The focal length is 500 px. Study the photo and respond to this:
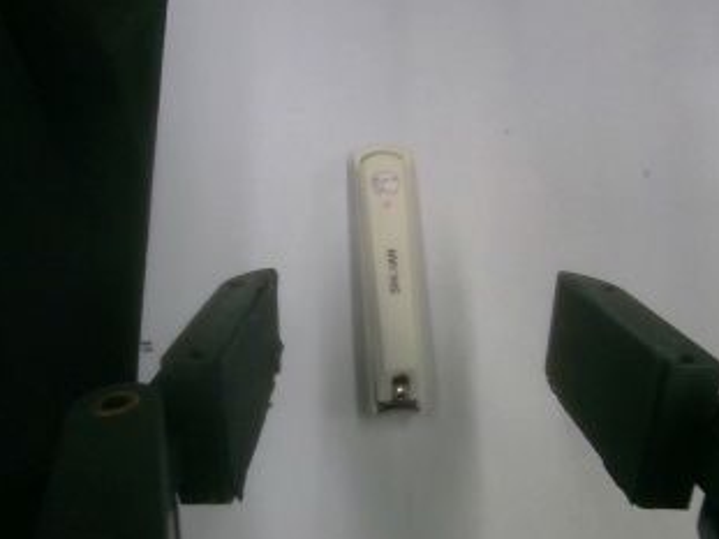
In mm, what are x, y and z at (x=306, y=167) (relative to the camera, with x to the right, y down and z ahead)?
(-15, -29, 143)

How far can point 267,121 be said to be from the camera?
0.474ft

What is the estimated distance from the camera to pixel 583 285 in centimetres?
8.9

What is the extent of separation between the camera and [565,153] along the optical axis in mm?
148

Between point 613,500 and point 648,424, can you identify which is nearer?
point 648,424

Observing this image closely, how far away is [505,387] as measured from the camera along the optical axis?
0.135 meters

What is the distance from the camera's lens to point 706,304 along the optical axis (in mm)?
143

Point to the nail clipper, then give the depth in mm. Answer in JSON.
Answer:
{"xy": [391, 281], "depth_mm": 124}

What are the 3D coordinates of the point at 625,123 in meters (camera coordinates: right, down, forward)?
(0.081, -0.045, 0.151)

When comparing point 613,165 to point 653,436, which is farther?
point 613,165

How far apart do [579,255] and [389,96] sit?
2.84 inches

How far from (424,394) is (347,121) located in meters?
0.080

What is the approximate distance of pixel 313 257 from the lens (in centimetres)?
13.8

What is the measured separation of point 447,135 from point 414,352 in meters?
0.066

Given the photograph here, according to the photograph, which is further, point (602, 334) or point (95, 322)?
point (95, 322)

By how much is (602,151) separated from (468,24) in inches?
2.23

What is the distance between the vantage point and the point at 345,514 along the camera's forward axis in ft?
0.416

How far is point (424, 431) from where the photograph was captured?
0.132 m
